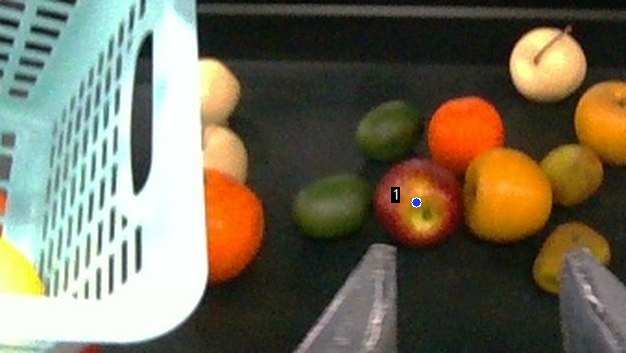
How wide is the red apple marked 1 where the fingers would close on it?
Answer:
0.078 m
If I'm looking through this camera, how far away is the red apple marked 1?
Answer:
0.664 m
